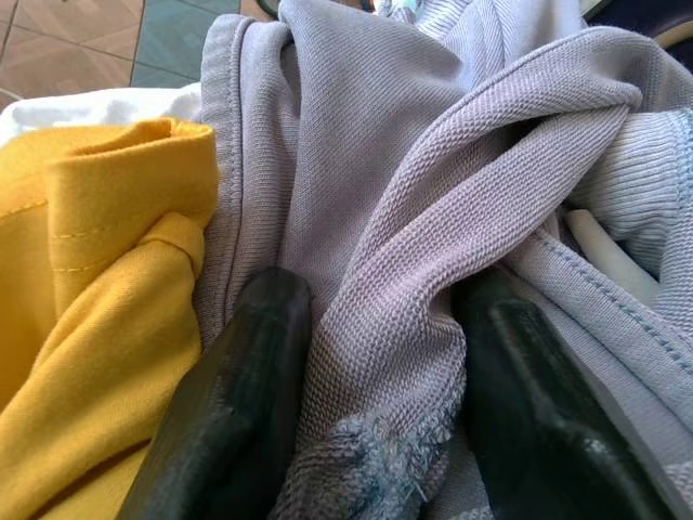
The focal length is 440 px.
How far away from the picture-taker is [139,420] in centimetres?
6.8

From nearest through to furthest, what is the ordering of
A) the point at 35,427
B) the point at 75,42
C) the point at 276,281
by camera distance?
the point at 35,427, the point at 276,281, the point at 75,42

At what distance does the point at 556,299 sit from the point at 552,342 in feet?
0.104

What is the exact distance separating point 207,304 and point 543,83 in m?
0.083

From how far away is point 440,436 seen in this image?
2.74 inches

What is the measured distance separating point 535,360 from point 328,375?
3.3 cm

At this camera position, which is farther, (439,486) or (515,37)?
(515,37)

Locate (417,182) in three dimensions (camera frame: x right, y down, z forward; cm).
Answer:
(1.4, -1.4, 8.7)

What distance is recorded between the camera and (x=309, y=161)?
0.100 m

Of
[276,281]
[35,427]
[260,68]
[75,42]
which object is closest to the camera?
[35,427]

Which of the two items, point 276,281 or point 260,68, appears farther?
point 260,68

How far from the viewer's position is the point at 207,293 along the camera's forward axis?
0.293 feet

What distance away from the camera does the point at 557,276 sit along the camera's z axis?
0.299 ft

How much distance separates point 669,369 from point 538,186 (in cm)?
4.0

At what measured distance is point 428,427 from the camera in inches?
2.75

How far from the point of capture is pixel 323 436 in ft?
0.229

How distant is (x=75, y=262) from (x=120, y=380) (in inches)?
0.82

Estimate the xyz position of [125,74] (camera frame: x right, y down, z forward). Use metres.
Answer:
(-0.396, -0.323, 0.786)

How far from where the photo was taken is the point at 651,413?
7.8 cm

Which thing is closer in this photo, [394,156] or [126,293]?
[126,293]

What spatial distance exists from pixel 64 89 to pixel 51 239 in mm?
828

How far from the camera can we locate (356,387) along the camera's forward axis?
7.3 cm

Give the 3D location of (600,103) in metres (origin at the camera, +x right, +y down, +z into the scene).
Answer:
(0.054, -0.032, 0.093)
